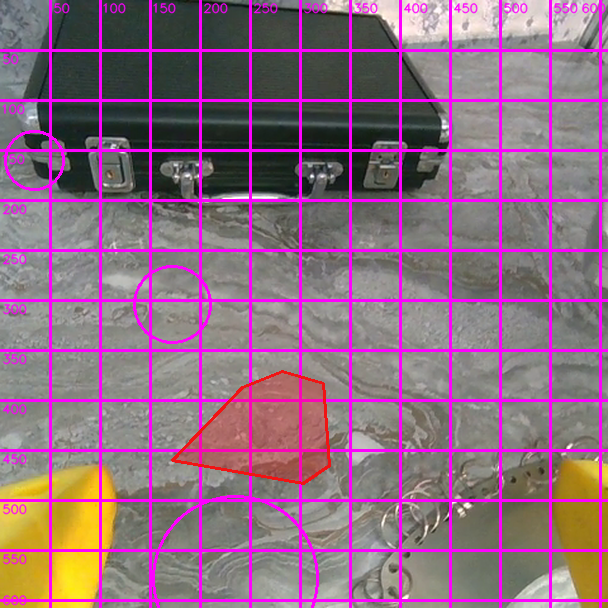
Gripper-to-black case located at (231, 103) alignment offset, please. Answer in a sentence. Depth aside, aligning with the black case located at (231, 103) needs a move of 6.9 cm to the left and 5.0 cm up.
